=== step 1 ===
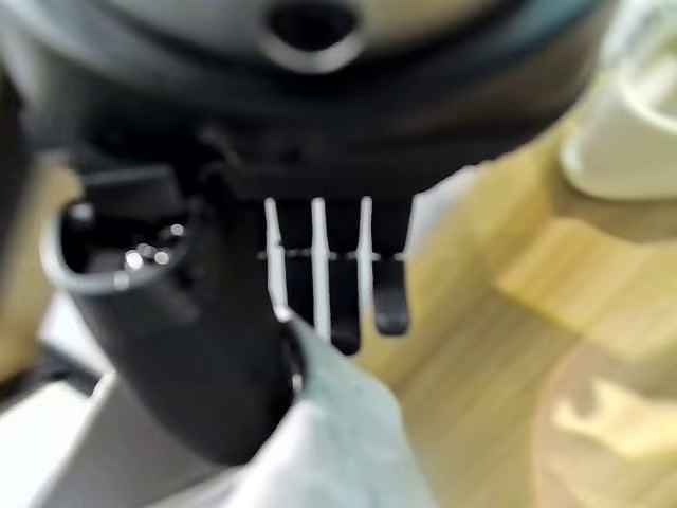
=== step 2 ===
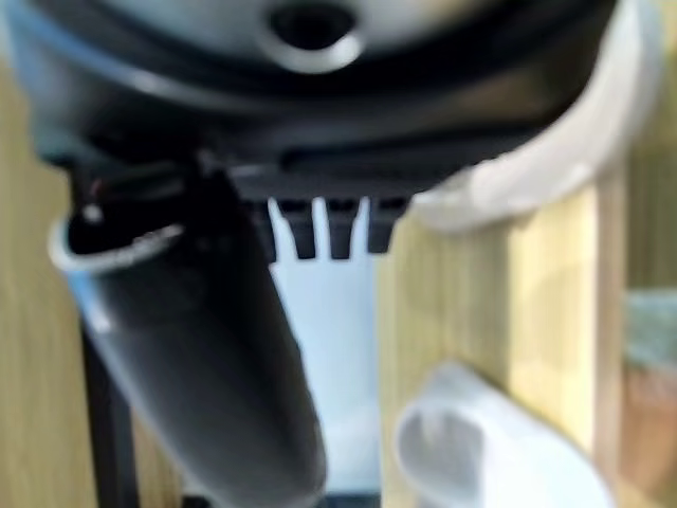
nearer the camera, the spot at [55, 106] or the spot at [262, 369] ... spot at [55, 106]
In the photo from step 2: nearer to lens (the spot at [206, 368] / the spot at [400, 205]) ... spot at [206, 368]
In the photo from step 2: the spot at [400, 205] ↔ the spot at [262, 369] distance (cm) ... 6.4
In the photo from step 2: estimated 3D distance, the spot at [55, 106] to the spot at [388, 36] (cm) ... 5.0
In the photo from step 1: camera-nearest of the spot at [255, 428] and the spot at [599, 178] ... spot at [255, 428]
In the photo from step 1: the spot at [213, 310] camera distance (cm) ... 6.1
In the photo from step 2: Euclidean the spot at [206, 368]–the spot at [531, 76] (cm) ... 7.6
